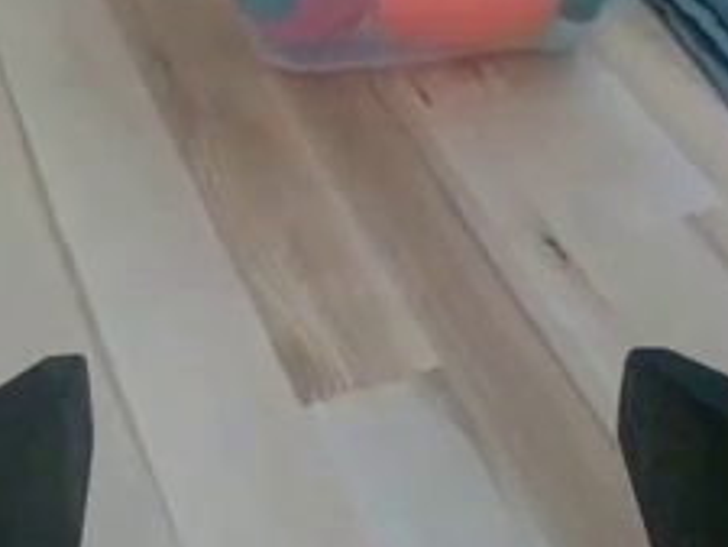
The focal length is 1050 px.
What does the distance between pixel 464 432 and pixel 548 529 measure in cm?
3.2

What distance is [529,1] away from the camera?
37.1 cm

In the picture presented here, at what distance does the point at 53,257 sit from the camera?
0.293m

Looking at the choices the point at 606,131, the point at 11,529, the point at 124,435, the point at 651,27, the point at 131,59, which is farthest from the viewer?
the point at 651,27

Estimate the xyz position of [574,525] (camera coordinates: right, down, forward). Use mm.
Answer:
(53, 64, 280)

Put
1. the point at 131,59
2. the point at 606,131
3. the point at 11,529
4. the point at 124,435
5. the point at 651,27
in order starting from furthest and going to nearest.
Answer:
the point at 651,27
the point at 606,131
the point at 131,59
the point at 124,435
the point at 11,529

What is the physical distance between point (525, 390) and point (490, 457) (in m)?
0.026

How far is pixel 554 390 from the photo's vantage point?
0.305m

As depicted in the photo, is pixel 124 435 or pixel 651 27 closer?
pixel 124 435

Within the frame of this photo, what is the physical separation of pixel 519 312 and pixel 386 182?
60 mm

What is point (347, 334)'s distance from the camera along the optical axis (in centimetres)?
30.0

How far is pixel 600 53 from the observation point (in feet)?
1.359

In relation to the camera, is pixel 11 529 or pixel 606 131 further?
pixel 606 131

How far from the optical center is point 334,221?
32.6cm

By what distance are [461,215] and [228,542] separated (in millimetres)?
136

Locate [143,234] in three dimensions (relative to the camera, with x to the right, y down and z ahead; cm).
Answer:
(-6.5, -1.2, 30.6)

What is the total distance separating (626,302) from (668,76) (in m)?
0.123

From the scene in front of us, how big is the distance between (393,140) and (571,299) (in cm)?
7.9

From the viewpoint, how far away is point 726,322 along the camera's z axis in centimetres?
33.8

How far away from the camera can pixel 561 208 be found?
1.162 feet

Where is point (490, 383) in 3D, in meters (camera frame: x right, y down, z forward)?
(0.034, 0.030, 0.302)

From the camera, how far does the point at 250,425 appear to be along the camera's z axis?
0.901 ft

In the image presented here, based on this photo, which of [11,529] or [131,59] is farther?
[131,59]
